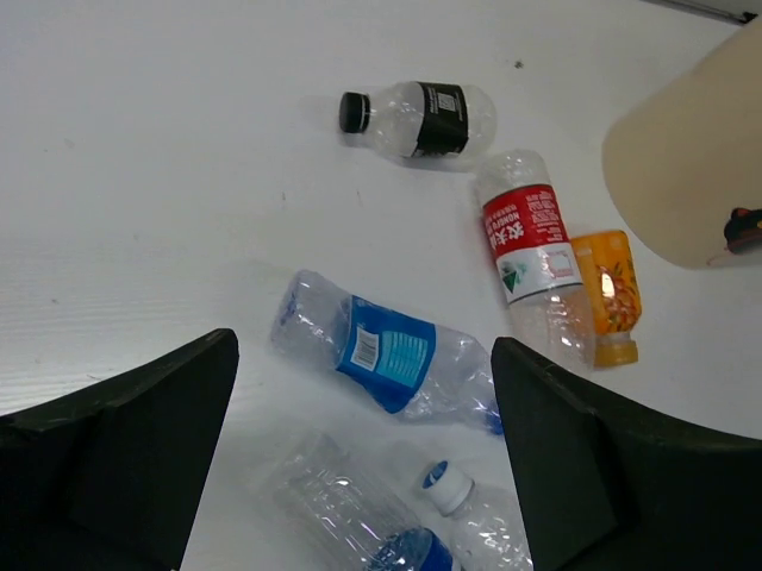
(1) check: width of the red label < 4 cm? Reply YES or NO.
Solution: NO
